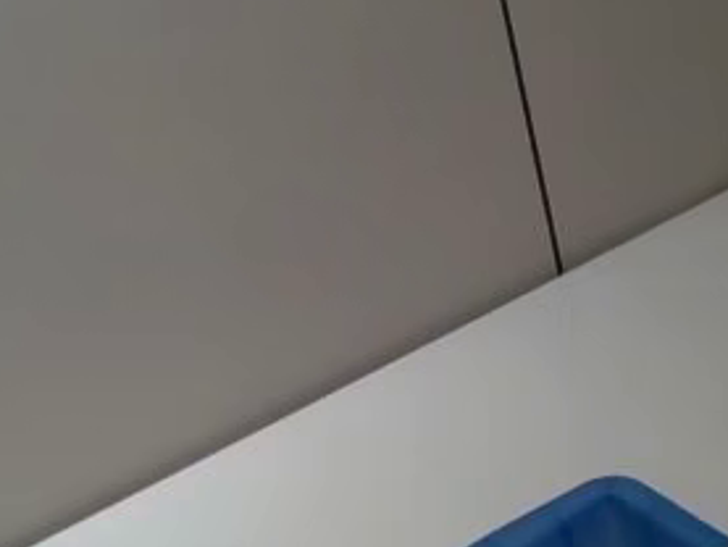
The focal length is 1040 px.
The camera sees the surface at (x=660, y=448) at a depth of 46.7 cm.
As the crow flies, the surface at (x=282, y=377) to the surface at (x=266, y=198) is 10.0 cm.
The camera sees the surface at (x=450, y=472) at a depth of 49.1 cm.
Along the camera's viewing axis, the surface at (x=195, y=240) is 53.3 cm out.
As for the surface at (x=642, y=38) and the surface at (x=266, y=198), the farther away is the surface at (x=642, y=38).
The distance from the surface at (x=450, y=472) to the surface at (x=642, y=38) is 30.8 cm.
